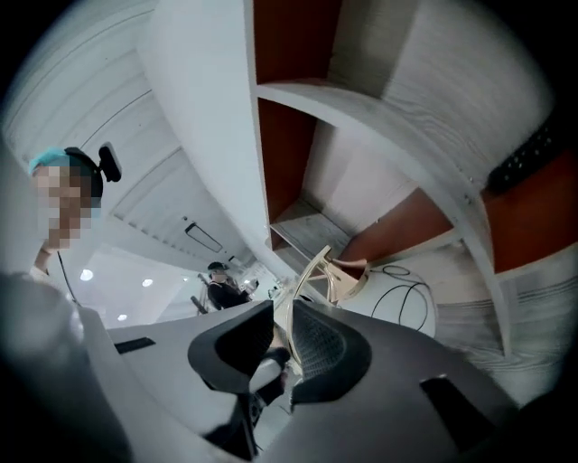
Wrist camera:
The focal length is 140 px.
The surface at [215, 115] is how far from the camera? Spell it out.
Thirty-nine centimetres.
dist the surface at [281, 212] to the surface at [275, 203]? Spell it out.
Seven centimetres.
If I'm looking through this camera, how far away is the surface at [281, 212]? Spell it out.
Thirty-nine centimetres.
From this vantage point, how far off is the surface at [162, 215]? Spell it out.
One hundred sixty centimetres.
